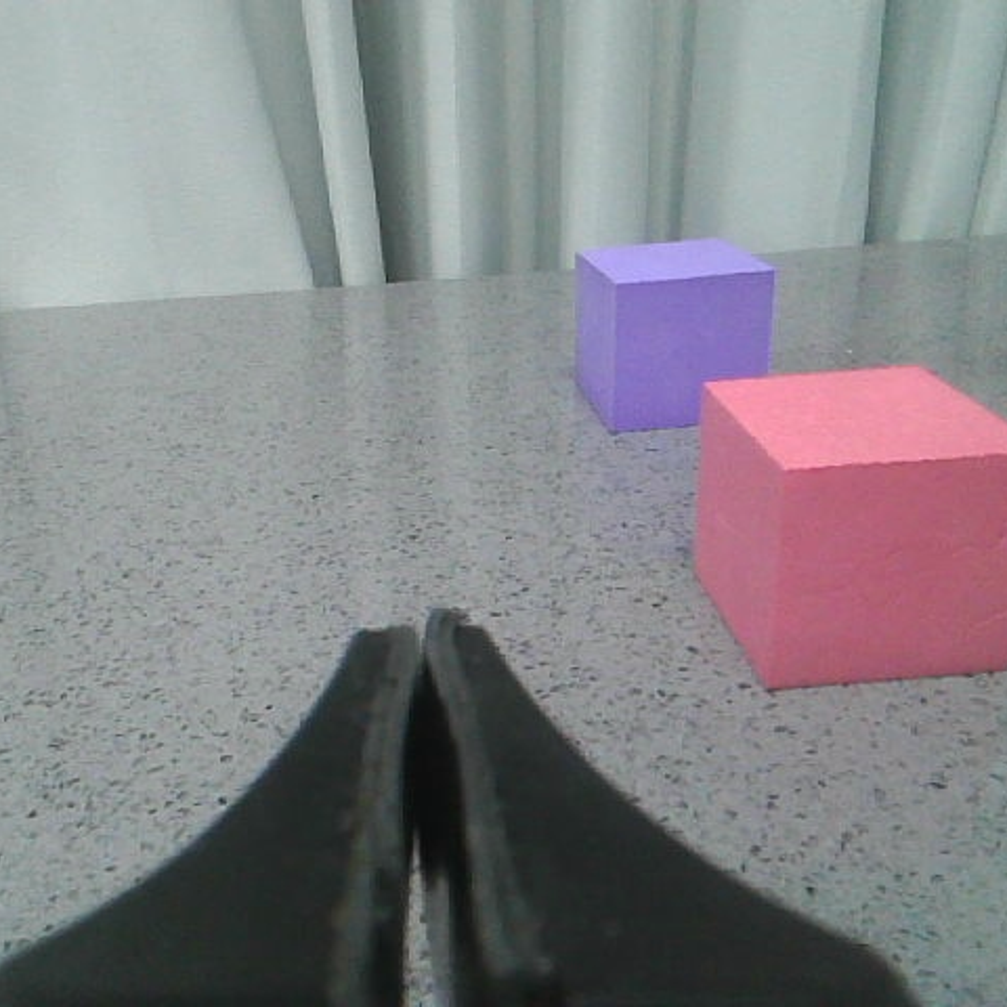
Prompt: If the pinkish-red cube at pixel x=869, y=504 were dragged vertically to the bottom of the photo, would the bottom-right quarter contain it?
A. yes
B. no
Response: A. yes

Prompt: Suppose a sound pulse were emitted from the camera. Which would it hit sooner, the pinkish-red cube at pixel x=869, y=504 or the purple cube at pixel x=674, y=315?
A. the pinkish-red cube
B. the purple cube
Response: A. the pinkish-red cube

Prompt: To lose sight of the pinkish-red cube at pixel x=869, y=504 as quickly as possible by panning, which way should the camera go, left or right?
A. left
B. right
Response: A. left

